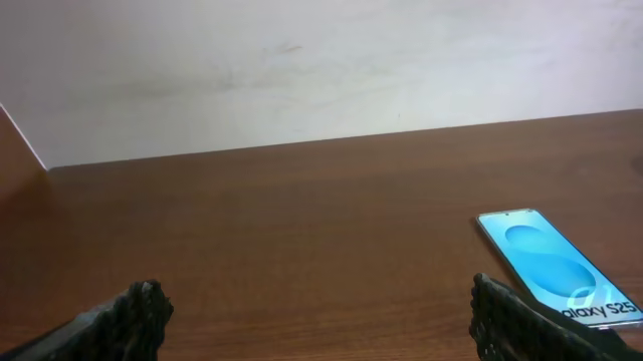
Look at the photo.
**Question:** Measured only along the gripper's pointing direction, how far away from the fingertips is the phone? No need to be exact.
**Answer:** Approx. 143 mm.

